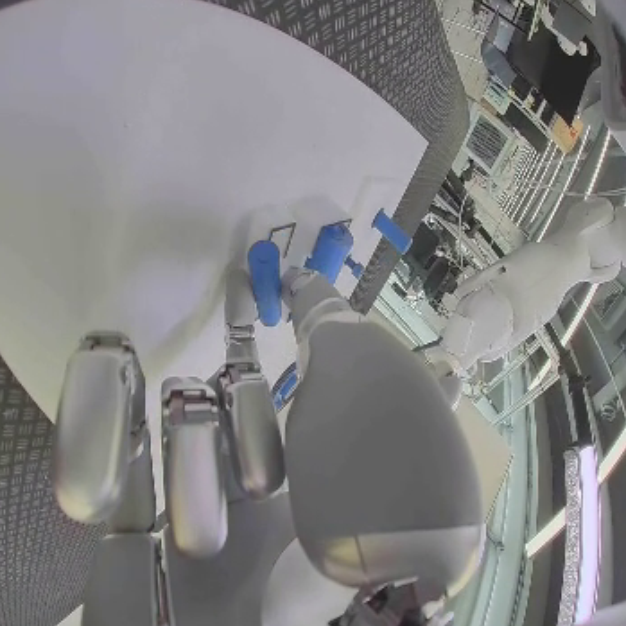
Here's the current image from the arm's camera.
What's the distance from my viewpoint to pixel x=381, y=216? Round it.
10 in
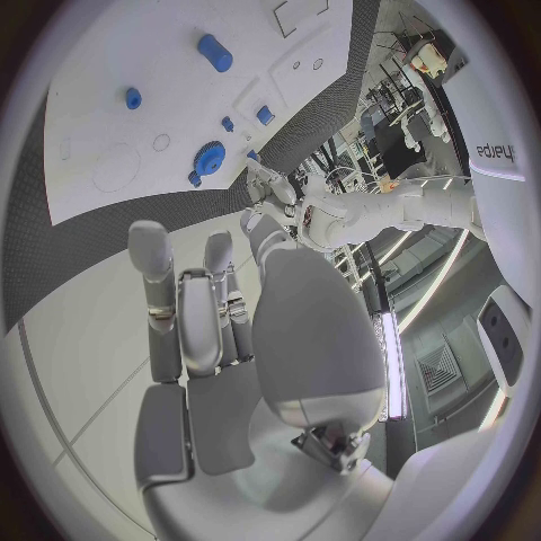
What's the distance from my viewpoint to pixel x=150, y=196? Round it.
8 in
